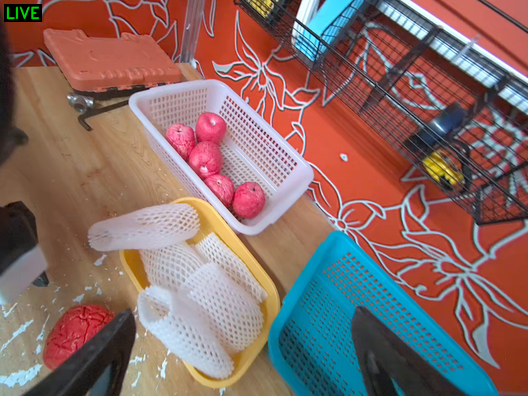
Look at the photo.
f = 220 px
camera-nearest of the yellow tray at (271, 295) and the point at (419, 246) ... The yellow tray at (271, 295)
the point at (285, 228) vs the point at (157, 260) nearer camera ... The point at (157, 260)
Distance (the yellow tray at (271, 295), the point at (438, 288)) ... 41.3 cm
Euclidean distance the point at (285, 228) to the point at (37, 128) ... 54.9 cm
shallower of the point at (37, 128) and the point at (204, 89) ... The point at (37, 128)
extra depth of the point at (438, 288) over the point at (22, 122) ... 15.3 cm
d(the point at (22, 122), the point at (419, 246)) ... 85.8 cm
